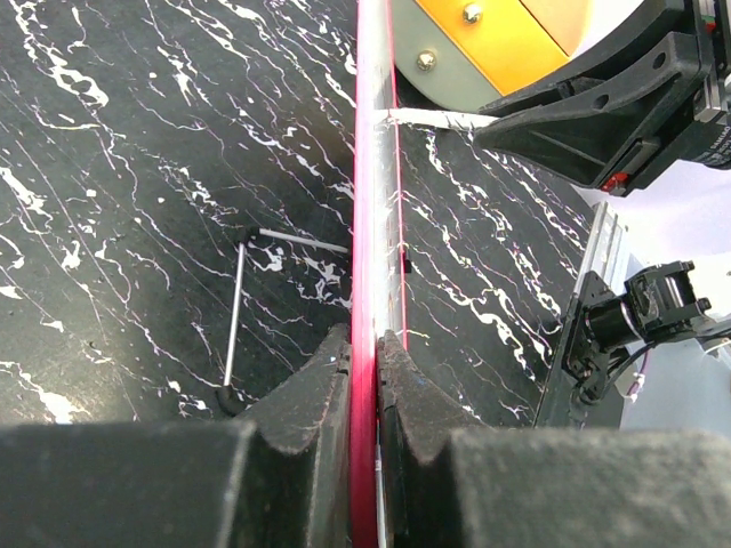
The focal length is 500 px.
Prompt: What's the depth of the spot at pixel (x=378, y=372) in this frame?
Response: Approx. 4.6 inches

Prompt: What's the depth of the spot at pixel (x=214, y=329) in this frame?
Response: Approx. 14.5 inches

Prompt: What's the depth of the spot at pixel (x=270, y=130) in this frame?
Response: Approx. 19.0 inches

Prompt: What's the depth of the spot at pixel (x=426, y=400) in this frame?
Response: Approx. 3.5 inches

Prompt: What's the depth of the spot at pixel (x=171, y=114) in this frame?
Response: Approx. 16.7 inches

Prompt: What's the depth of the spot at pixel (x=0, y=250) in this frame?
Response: Approx. 12.3 inches

